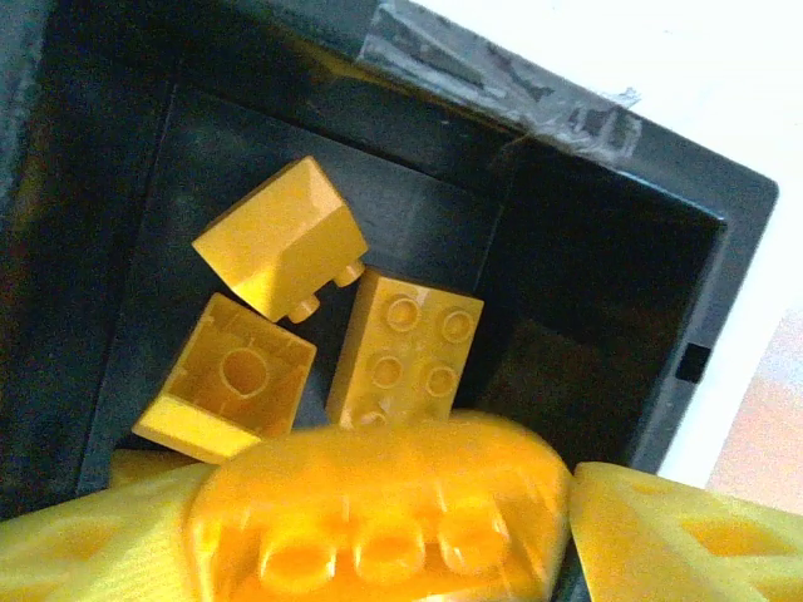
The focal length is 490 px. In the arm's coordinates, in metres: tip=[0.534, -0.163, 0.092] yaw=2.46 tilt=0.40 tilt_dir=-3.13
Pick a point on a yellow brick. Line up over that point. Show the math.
Yellow brick: pixel (216, 369)
Spot straight below the gripper: (398, 489)
Offset right in the picture ≈ -0.033 m
Offset up in the picture ≈ 0.012 m
Picture right, in the arm's axes = (cos(yaw), sin(yaw)) = (cos(2.46), sin(2.46)) = (-0.777, 0.630)
Picture up, in the arm's axes = (-sin(yaw), cos(yaw)) = (-0.630, -0.777)
Move = offset right × picture right + offset up × picture up = -0.033 × (-0.777, 0.630) + 0.012 × (-0.630, -0.777) = (0.018, -0.030) m
New position = tip + move = (0.534, -0.163) + (0.018, -0.030) = (0.552, -0.193) m
Distance to move = √(0.018² + (-0.030)²) = 0.035 m
Lined up already (within 0.02 m)? 0.035 ≥ 0.02, so no
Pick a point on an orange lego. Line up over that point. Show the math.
Orange lego: pixel (410, 331)
Spot straight below the gripper: (398, 489)
Offset right in the picture ≈ 0.019 m
Offset up in the picture ≈ 0.018 m
Picture right, in the arm's axes = (cos(yaw), sin(yaw)) = (cos(2.46), sin(2.46)) = (-0.777, 0.630)
Picture up, in the arm's axes = (-sin(yaw), cos(yaw)) = (-0.630, -0.777)
Move = offset right × picture right + offset up × picture up = 0.019 × (-0.777, 0.630) + 0.018 × (-0.630, -0.777) = (-0.026, -0.002) m
New position = tip + move = (0.534, -0.163) + (-0.026, -0.002) = (0.508, -0.165) m
Distance to move = √((-0.026)² + (-0.002)²) = 0.026 m
Lined up already (within 0.02 m)? 0.026 ≥ 0.02, so no
